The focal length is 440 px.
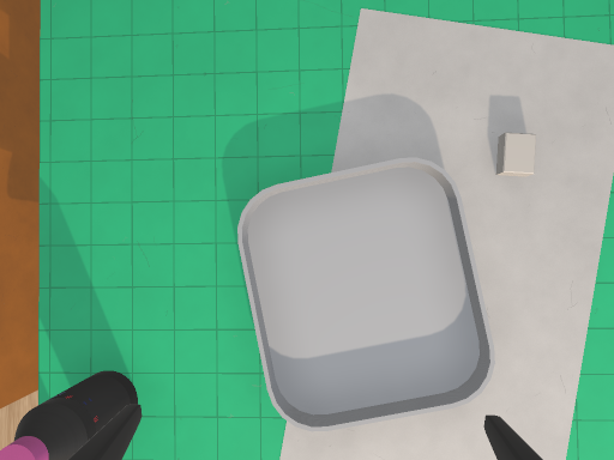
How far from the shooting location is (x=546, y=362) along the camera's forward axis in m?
0.396

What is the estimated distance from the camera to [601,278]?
39.6cm

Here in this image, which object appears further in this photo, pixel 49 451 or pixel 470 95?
pixel 470 95

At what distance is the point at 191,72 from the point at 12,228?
43.7cm

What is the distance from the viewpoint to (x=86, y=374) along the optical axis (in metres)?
0.421

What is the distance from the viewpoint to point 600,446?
392 mm

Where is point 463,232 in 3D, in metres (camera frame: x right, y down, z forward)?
(0.135, 0.003, 0.377)

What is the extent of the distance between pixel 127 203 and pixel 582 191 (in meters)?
0.427

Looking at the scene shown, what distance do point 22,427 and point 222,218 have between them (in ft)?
0.737

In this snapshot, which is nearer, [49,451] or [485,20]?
[49,451]

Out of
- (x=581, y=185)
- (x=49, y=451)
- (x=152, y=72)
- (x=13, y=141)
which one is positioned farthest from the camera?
(x=13, y=141)

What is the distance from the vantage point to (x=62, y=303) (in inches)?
16.70

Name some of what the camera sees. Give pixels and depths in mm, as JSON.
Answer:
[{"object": "block", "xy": [516, 155], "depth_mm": 385}, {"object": "bottle", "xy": [70, 418], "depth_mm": 328}, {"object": "tray", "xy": [366, 295], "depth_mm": 404}]

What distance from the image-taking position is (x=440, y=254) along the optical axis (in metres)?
0.401

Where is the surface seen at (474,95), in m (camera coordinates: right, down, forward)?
(0.156, -0.126, 0.407)

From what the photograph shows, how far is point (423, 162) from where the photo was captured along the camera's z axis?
378 millimetres

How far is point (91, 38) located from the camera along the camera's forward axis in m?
0.430

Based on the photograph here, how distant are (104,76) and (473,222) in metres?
0.382
